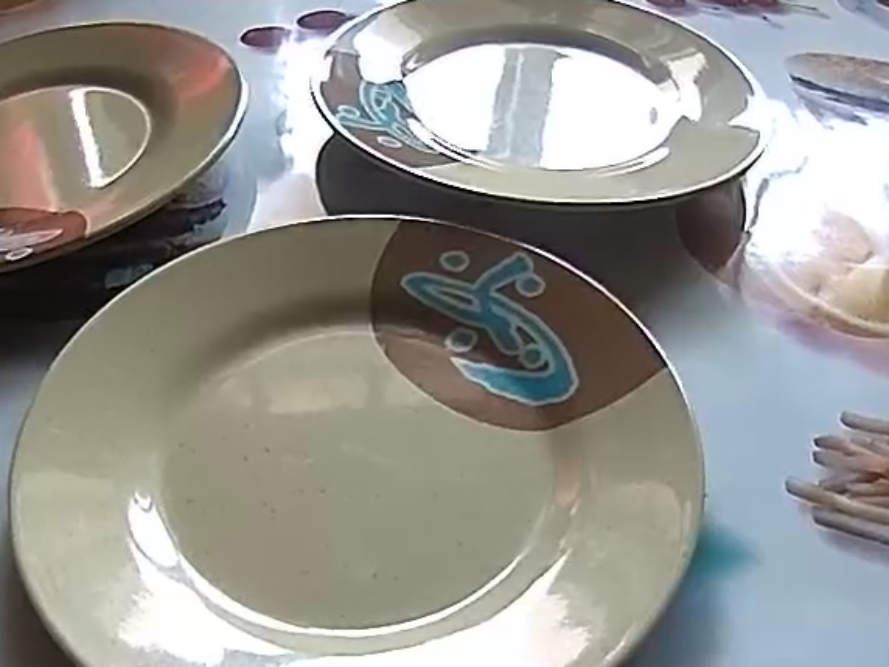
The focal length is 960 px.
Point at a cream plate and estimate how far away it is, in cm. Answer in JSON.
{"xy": [533, 95], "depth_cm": 30.4}
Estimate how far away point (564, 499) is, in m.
0.201
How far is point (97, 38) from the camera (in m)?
0.318
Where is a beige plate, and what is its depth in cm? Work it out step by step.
Location: (352, 487)
Opposite edges: (11, 492), (703, 492)
Apparent size = 703 − 11 = 692 px
Real size ≈ 14.6 cm
Depth = focal length × real size / apparent size = 960 × 14.6 / 692 = 20.3 cm
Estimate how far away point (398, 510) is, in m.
0.202
